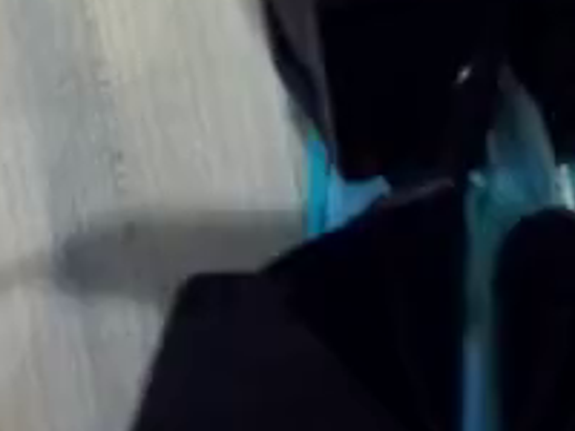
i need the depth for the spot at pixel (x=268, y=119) 12 in
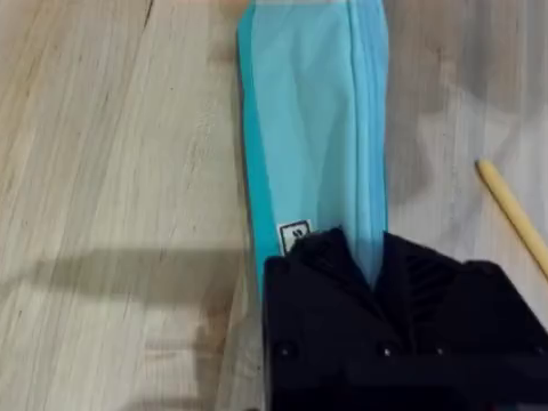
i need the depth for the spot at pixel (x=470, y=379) 4 in
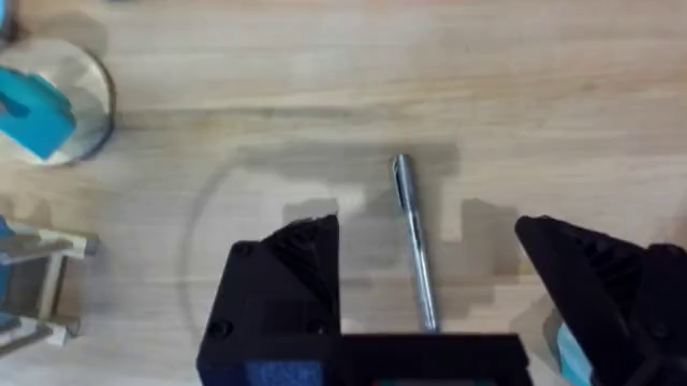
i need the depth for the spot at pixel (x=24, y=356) 12 in
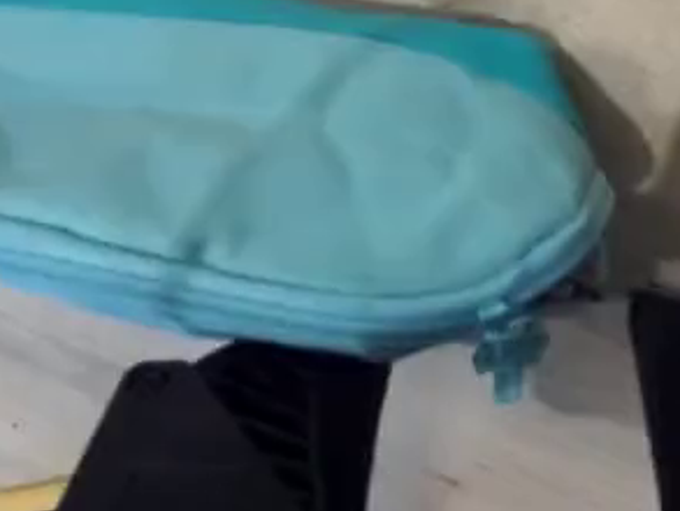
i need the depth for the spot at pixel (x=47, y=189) 7 in
